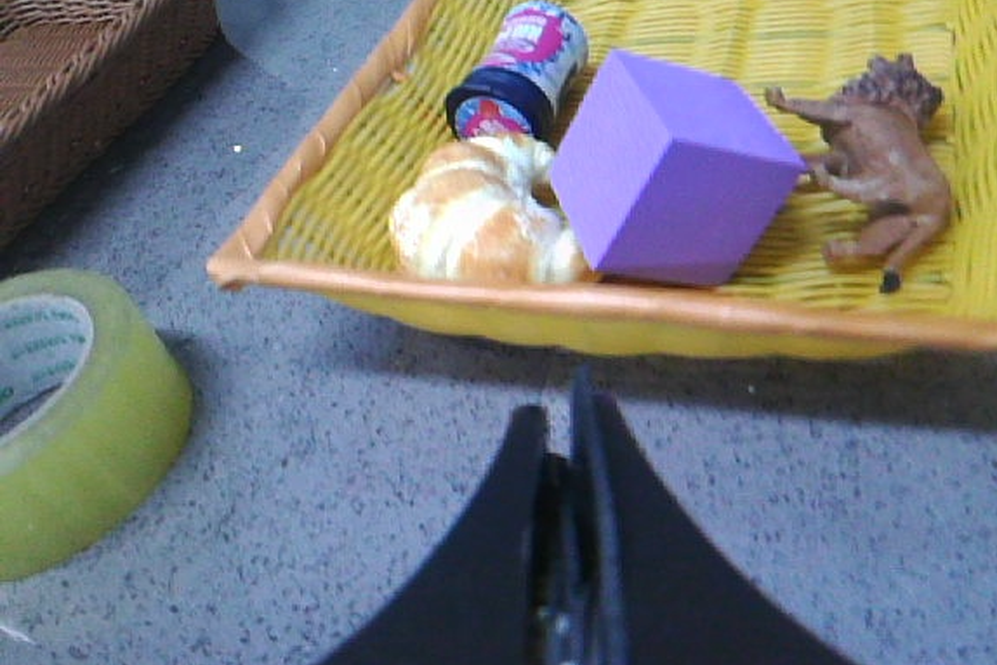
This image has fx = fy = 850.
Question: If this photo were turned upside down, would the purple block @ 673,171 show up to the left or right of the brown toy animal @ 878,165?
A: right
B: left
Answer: A

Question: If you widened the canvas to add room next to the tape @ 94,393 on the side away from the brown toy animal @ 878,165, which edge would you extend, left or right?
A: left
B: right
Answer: A

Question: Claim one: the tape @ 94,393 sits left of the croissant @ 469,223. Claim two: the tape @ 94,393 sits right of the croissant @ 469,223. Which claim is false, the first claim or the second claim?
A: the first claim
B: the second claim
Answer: B

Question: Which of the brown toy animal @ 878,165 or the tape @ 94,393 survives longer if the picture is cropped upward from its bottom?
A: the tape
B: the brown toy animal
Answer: B

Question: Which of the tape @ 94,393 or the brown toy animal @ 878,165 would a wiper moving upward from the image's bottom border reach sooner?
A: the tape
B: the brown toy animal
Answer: A

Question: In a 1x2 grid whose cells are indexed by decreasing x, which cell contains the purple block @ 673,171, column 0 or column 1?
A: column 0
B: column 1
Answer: A

